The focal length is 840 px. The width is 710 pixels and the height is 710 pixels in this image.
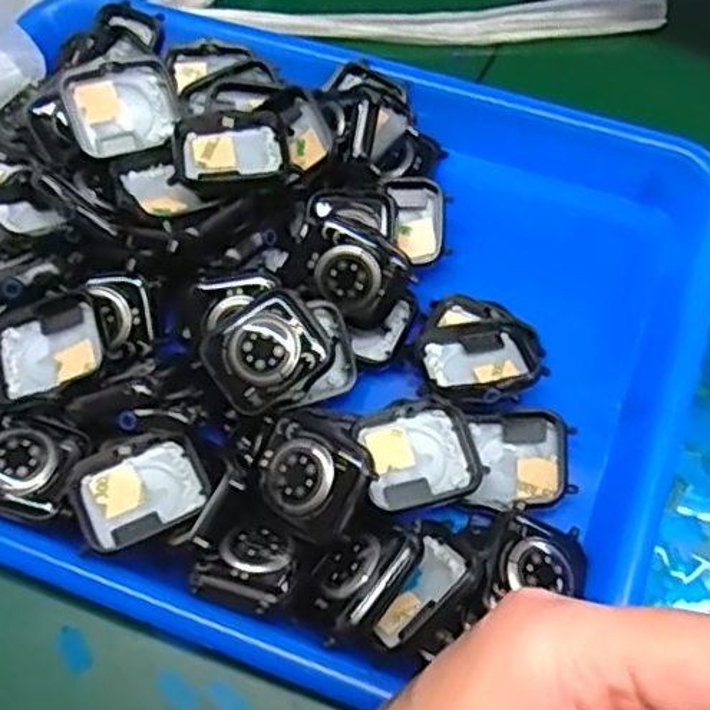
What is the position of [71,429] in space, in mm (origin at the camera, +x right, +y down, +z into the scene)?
(-101, 27, 306)

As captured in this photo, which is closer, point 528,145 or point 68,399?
point 68,399

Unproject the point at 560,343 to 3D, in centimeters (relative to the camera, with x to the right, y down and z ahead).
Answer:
(8.4, -0.5, 34.0)

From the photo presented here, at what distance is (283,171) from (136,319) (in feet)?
0.264

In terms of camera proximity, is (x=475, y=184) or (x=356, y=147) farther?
(x=475, y=184)

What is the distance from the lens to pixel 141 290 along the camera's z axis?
33.4 centimetres

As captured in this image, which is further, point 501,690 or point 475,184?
point 475,184

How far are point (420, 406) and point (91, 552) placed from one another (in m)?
0.122

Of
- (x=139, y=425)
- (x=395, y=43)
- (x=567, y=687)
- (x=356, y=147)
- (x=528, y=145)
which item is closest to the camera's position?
(x=567, y=687)

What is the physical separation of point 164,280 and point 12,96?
11.7 cm

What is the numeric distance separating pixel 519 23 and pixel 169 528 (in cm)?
29.9

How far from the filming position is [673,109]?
0.698 meters

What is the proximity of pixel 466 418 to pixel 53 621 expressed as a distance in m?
0.167

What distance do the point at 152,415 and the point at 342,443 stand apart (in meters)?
0.066

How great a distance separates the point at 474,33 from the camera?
41.8cm

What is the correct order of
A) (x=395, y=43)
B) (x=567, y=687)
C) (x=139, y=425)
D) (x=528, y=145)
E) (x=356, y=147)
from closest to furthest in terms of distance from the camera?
(x=567, y=687), (x=139, y=425), (x=356, y=147), (x=528, y=145), (x=395, y=43)

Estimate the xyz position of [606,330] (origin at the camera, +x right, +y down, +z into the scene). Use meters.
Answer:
(0.103, -0.010, 0.339)

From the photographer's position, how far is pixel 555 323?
0.346m

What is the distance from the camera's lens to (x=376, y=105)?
0.330 m

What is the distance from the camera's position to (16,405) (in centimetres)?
30.6

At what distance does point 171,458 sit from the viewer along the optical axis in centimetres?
30.2

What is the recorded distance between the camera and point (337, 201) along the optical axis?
1.103 feet

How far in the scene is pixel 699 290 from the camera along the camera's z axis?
0.313m
